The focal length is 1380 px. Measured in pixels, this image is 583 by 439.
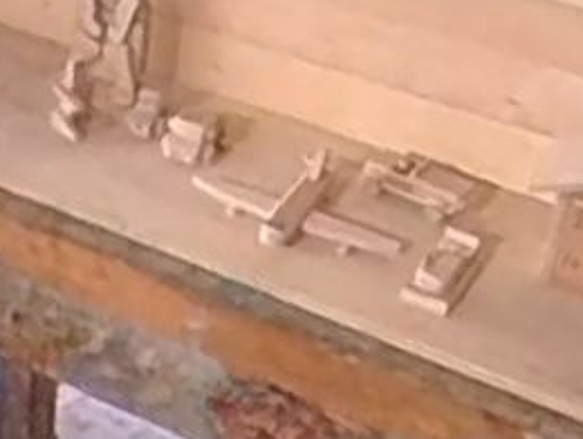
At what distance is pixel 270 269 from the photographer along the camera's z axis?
3.684ft

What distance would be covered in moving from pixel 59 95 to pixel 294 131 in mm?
228

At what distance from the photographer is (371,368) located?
41.97 inches

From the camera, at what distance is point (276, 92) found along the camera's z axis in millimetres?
1317

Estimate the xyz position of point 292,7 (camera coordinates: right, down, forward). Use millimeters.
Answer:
(1, -205, 1328)

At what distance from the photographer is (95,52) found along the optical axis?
1.316 metres

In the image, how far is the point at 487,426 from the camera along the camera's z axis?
1037 millimetres

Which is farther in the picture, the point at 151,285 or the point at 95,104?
the point at 95,104

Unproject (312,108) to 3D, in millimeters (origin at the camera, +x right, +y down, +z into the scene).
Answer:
(20, -106, 1308)

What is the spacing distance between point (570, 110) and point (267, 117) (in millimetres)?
293

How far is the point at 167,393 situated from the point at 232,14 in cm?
38.4

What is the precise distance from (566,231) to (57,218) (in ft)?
1.413

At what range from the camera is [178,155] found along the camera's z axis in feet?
4.118

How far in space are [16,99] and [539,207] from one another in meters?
0.507

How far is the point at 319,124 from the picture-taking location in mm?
1314

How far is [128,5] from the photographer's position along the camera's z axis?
1.301 meters

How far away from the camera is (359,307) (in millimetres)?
1099

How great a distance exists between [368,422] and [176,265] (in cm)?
20.4

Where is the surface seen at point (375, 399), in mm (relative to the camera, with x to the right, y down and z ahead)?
(64, 139, 1070)
